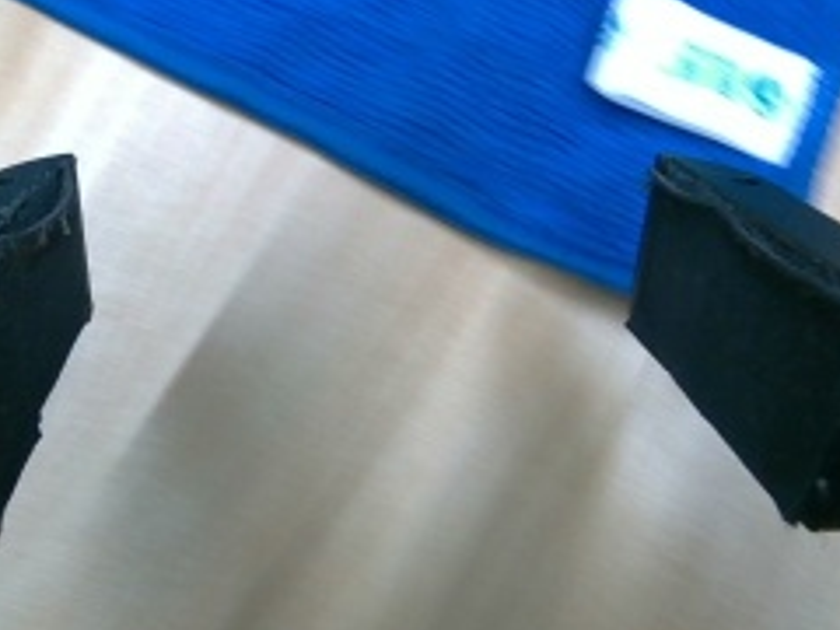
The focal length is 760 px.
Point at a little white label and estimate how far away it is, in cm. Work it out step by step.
Pixel: (680, 68)
Edges: (604, 34), (807, 112)
Size in the image = sqrt((807 - 604)^2 + (112 - 34)^2) = 217 px
Real size ≈ 3.6 cm
Distance from the camera = focal length * real size / size in the image = 760 * 3.6 / 217 = 12.6 cm
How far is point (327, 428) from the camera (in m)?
0.115
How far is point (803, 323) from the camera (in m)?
0.073
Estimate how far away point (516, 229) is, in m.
0.124
